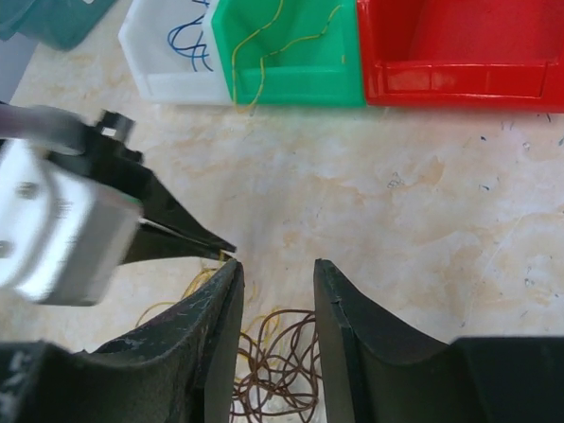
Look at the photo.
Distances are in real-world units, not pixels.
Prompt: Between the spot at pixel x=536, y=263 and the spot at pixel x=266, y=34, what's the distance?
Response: 26.7 centimeters

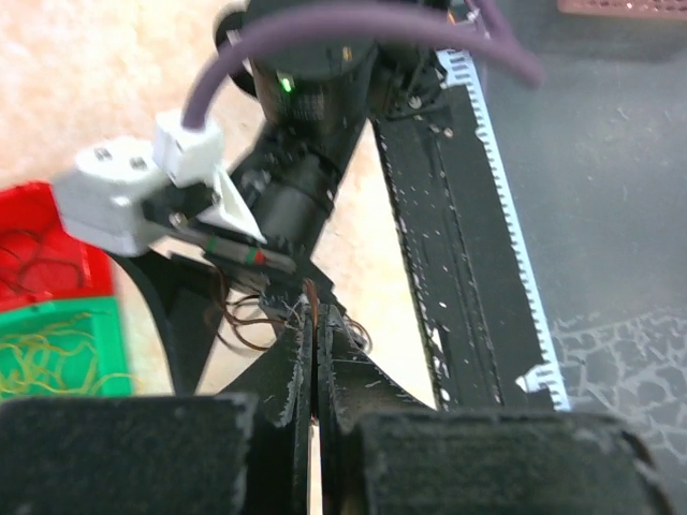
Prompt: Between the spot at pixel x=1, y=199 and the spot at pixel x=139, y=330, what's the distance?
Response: 18.8 centimeters

